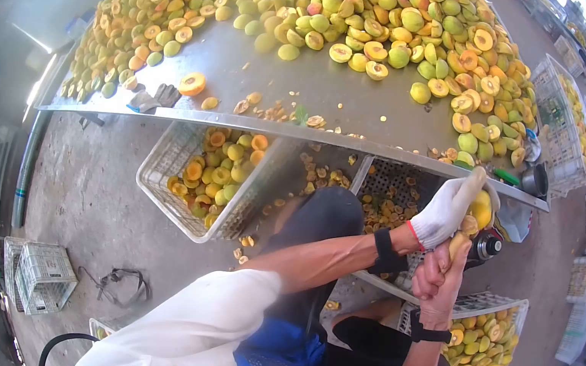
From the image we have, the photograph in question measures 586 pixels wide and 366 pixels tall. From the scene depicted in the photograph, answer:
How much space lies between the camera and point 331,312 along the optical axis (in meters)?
0.774

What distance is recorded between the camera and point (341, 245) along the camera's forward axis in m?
0.311

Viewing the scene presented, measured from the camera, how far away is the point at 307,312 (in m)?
0.411

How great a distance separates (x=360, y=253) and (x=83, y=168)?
162.2 cm

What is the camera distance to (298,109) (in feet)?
1.705

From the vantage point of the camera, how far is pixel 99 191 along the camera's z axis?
0.993 meters

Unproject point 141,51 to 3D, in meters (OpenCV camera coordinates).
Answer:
(-0.534, -0.475, 0.608)

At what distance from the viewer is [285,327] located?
1.253 feet

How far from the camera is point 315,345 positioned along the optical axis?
38.7 cm

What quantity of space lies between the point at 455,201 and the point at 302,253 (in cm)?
22.5

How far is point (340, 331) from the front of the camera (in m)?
0.702

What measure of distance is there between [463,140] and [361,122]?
274 millimetres

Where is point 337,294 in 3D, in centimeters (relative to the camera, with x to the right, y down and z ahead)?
(17.3, 41.9, 80.3)

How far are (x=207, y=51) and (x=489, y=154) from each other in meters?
0.880

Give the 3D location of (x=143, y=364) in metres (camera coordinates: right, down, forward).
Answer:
(-0.097, 0.120, 0.094)

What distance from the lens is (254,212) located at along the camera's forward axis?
856 millimetres
